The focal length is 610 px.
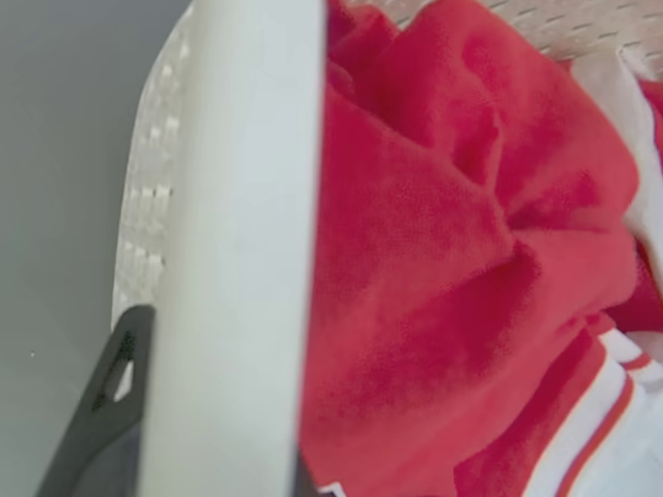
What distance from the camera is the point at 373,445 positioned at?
124mm

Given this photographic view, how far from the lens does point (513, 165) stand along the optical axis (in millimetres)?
146

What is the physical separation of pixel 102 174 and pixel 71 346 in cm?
6.0

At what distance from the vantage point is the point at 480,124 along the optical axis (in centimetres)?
13.7

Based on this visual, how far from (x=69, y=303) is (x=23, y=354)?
0.024 m

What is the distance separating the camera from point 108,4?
19.2cm

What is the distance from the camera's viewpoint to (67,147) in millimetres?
187

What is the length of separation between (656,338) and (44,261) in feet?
0.592

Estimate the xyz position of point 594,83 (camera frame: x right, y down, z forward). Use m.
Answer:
(0.072, -0.047, 0.199)

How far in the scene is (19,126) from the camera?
178 millimetres

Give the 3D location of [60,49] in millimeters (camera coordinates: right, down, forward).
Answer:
(-86, -66, 184)

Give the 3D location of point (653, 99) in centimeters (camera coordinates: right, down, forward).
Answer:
(9.1, -4.3, 20.8)

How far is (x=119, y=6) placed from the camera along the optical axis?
0.194 m

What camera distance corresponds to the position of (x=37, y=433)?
0.615ft

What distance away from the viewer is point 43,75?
182 mm
